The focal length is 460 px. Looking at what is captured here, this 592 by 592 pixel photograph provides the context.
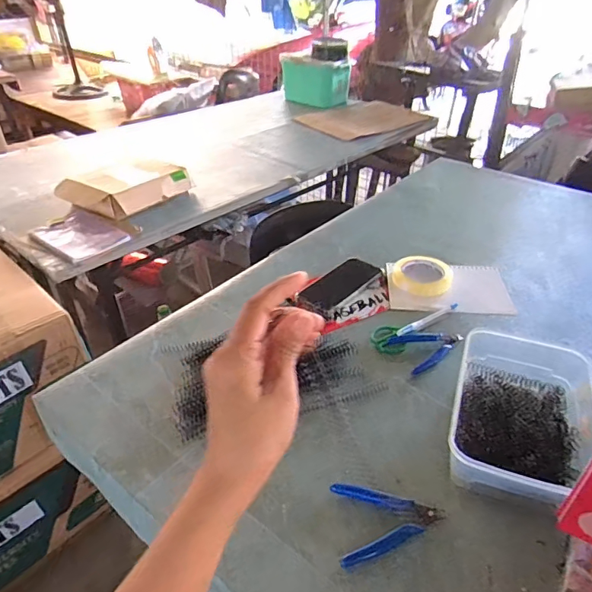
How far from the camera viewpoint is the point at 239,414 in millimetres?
268

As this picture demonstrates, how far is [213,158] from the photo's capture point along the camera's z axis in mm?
1854

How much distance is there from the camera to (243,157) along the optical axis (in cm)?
182.8

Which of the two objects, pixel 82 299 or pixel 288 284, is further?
pixel 82 299

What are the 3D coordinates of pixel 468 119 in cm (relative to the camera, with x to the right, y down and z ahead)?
(92.0, -93.6, 244.7)

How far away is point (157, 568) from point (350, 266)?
0.665m

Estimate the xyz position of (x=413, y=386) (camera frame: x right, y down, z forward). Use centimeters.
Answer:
(16.7, 12.8, 64.0)

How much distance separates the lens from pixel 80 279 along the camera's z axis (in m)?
1.550

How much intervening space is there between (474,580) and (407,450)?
153 mm

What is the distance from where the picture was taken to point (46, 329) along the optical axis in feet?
3.150

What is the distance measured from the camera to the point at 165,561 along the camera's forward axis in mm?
263

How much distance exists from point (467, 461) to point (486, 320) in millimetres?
347

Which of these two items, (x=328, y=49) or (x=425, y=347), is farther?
(x=328, y=49)

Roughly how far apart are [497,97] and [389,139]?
672 millimetres

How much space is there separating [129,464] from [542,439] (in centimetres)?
49.7

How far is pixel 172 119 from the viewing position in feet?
7.899

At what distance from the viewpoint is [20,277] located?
110.2 cm

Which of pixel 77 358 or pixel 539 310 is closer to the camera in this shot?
pixel 539 310

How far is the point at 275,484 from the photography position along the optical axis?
52.0cm

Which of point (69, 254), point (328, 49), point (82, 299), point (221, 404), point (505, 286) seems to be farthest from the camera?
point (328, 49)

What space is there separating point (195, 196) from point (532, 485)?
124.7 centimetres

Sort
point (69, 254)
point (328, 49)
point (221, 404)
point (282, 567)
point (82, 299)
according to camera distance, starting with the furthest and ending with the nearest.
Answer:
1. point (328, 49)
2. point (82, 299)
3. point (69, 254)
4. point (282, 567)
5. point (221, 404)

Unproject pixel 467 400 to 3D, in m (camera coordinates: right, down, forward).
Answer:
(0.225, 0.137, 0.588)
